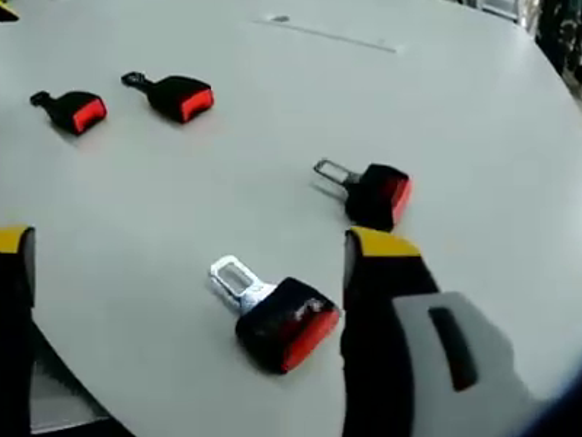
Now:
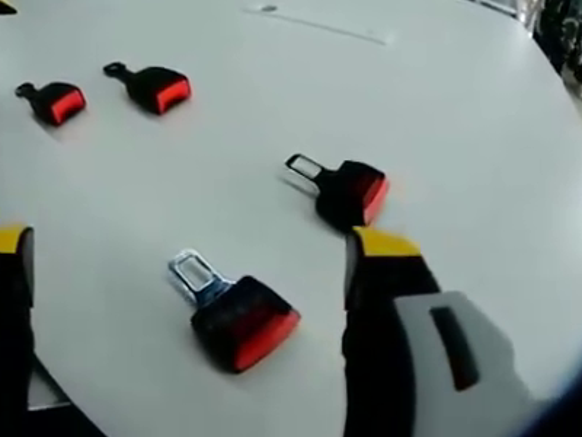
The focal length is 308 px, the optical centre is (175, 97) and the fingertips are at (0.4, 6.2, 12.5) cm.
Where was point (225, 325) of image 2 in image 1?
[270, 328]
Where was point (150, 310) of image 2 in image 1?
[186, 318]
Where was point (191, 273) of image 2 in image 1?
[231, 279]
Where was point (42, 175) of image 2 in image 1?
[65, 185]
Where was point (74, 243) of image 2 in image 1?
[101, 253]
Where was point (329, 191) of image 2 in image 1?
[357, 194]
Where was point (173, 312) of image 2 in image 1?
[214, 318]
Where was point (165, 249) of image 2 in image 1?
[199, 257]
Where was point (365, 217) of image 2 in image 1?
[394, 219]
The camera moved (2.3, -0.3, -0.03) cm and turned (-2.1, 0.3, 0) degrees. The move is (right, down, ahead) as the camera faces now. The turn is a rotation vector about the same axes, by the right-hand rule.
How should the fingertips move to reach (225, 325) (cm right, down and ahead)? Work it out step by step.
In image 1: (270, 328)
Lens distortion: too large to triangulate
Estimated depth ≈ 12.3 cm
Right of the camera ≈ 2.5 cm
Down from the camera ≈ 11.5 cm
From the fingertips = (right, down, depth) − fingertips = (2.5, 11.5, 12.3) − (0.4, 6.2, 12.5) = (2.1, 5.3, -0.2) cm
If I closed now, would that point be between the fingertips? no
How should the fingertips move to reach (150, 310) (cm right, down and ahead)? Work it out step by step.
In image 1: (186, 318)
Lens distortion: too large to triangulate
Estimated depth ≈ 16.1 cm
Right of the camera ≈ -1.6 cm
Down from the camera ≈ 13.5 cm
From the fingertips = (right, down, depth) − fingertips = (-1.6, 13.5, 16.1) − (0.4, 6.2, 12.5) = (-2.0, 7.3, 3.6) cm
If I closed now, would that point be between the fingertips? no
